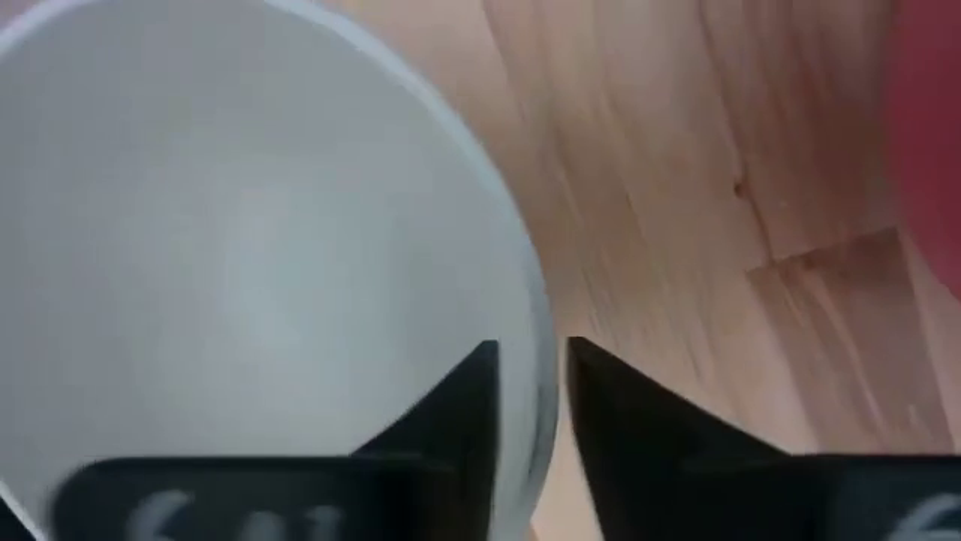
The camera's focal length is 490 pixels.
**Tell me how much farther the gripper must advance to line up with the white bowl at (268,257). I need it in mm.**
48

**What side-to-side motion aligns the claw with the white bowl? I need it in mm.**
78 to the left

